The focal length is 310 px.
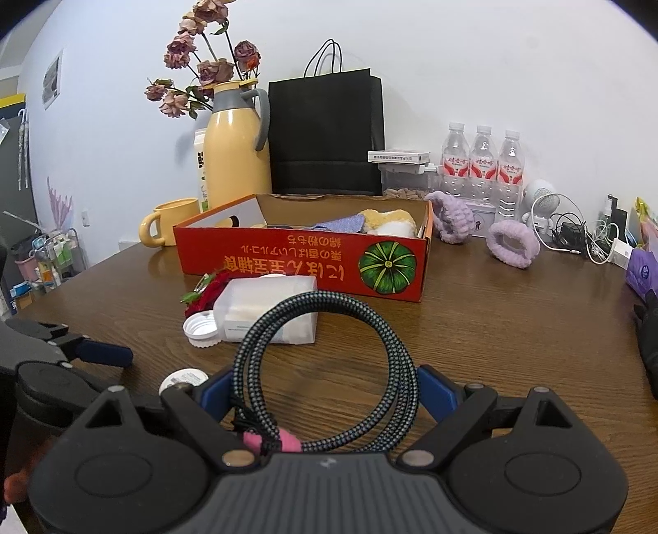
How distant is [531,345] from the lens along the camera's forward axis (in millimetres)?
239

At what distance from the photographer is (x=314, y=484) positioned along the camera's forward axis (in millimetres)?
48

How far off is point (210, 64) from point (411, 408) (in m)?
0.71

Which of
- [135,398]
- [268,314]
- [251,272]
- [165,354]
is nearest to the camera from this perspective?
[135,398]

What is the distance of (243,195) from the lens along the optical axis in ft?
1.82

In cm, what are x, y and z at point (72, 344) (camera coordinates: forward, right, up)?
(16.7, -19.2, -3.6)

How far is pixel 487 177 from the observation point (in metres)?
0.55

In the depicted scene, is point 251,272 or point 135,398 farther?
point 251,272

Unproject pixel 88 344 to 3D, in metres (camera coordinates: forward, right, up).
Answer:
(0.184, -0.192, -0.038)

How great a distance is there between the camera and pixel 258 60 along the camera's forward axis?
44.9 centimetres

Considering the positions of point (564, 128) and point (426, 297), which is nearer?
point (426, 297)

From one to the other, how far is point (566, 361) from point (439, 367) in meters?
0.13

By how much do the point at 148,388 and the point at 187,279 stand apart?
208mm

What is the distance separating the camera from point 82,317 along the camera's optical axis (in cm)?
30.2

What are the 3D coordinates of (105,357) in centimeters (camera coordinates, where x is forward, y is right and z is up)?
(20.1, -18.7, -5.1)

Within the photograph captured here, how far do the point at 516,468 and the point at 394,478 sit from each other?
26 millimetres

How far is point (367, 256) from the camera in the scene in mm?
305

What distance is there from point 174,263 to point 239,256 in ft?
0.56

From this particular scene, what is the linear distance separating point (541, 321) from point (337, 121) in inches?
20.69

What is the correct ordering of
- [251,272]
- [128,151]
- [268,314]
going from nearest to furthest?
[268,314], [251,272], [128,151]

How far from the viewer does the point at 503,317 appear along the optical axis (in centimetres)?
28.3

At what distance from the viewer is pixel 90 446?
0.05 metres
